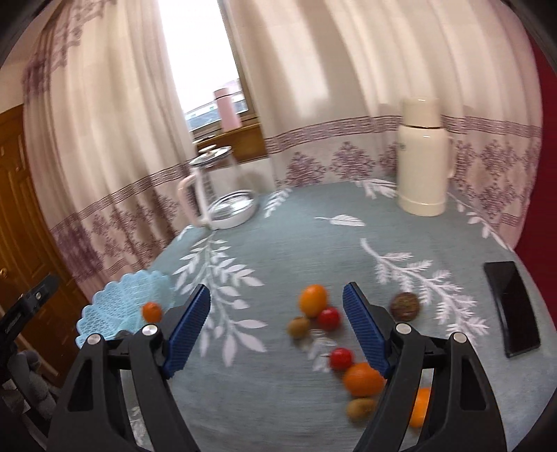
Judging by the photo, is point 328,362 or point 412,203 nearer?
point 328,362

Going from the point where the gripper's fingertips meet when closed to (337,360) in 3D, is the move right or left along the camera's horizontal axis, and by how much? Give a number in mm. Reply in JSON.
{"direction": "right", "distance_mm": 62}

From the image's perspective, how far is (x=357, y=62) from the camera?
43.3 cm

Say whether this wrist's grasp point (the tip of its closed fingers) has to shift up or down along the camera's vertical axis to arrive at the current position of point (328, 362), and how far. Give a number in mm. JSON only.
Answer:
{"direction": "down", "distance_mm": 114}

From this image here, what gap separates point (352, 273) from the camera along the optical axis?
0.31m

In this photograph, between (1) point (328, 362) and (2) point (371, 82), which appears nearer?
(1) point (328, 362)

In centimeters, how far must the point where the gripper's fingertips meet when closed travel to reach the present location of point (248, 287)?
22.6

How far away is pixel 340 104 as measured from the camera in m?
0.52

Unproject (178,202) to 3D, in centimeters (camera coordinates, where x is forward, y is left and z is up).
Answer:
(74.3, 37.1, 10.2)

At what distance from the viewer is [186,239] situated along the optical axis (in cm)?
53.2

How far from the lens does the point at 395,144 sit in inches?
22.02

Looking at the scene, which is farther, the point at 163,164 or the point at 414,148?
the point at 163,164

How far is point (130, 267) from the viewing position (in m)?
1.07

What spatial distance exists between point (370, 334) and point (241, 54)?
678mm

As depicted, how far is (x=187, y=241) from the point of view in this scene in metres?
0.52

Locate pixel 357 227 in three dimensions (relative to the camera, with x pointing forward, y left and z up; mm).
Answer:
(399, -158, 3)

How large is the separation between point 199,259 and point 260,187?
38.5 centimetres

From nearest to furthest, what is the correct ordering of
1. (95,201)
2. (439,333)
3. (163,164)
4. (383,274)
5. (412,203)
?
(439,333)
(383,274)
(412,203)
(163,164)
(95,201)

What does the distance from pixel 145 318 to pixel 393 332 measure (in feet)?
1.20

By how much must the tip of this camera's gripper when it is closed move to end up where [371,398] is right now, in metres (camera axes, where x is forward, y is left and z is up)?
(0.012, -0.089, -0.125)

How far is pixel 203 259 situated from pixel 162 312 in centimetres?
15.7

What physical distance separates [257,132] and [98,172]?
84.4 cm

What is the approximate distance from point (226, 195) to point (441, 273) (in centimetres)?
59.2

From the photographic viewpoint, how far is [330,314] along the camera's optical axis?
235 millimetres

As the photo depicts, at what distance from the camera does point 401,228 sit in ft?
1.18

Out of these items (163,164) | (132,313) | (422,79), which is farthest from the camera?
(163,164)

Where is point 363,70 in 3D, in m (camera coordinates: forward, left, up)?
(0.447, -0.245, 0.451)
